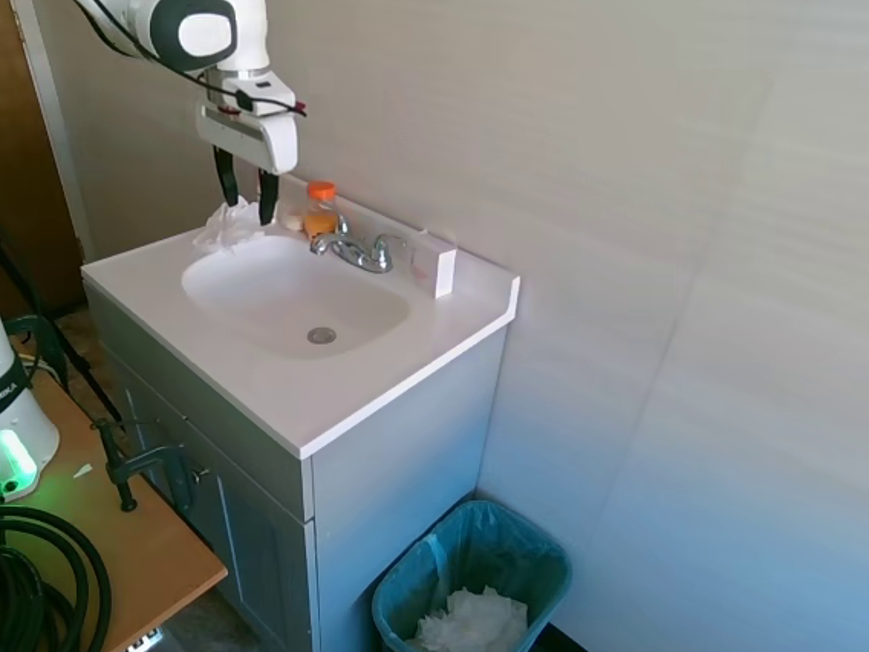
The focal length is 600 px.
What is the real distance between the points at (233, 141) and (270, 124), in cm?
10.2
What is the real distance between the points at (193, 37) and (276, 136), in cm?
15.0
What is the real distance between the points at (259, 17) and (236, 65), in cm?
6.4
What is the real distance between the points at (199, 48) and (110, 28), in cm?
12.5
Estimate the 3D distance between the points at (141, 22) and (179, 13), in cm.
5.0
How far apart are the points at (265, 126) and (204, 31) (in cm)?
12.9
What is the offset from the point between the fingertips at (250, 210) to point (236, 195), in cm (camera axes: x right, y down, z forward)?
-2.6, -2.8, 1.8
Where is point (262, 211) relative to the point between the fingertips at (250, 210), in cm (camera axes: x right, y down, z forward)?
2.8, 1.1, -4.3
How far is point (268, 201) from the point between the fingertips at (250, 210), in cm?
6.3
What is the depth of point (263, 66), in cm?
79.7
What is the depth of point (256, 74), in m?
0.789
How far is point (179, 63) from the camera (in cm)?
70.6
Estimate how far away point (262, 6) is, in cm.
75.7
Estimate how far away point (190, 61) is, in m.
0.708
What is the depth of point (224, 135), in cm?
86.9
